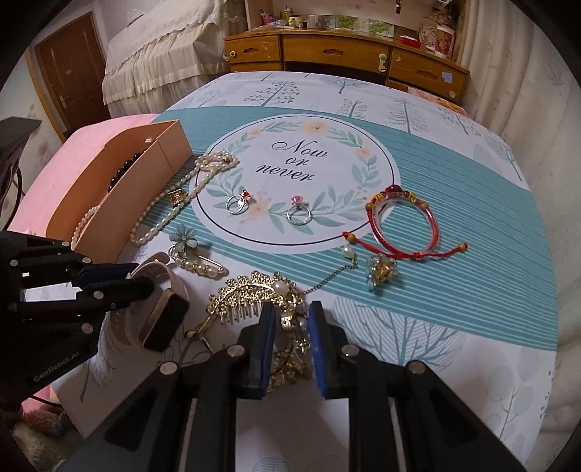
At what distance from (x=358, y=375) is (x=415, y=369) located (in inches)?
0.89

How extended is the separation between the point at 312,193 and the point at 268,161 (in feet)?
0.201

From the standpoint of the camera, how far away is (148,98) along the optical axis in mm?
1073

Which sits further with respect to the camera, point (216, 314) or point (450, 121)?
point (450, 121)

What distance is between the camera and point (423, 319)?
0.121 meters

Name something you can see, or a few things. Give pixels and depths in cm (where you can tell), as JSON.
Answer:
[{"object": "gold comb hairpiece", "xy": [254, 291], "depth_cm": 13.5}, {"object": "printed tablecloth", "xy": [472, 254], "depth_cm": 14.0}, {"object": "wooden dresser", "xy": [345, 55]}]

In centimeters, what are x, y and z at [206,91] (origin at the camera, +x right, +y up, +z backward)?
(-17.6, 32.7, -34.8)

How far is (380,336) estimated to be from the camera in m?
0.120

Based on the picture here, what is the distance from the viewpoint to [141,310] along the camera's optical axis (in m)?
0.135

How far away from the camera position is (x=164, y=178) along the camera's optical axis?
7.82 inches

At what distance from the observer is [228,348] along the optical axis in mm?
78

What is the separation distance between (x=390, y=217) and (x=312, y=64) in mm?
1030

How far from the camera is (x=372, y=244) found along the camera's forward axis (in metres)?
0.151

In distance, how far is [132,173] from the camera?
0.160m

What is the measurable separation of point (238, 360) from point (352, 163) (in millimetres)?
190

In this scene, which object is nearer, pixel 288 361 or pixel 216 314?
pixel 288 361

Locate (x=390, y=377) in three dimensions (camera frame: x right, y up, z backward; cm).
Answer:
(3.5, -4.5, -6.4)

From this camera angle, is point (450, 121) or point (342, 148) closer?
point (342, 148)
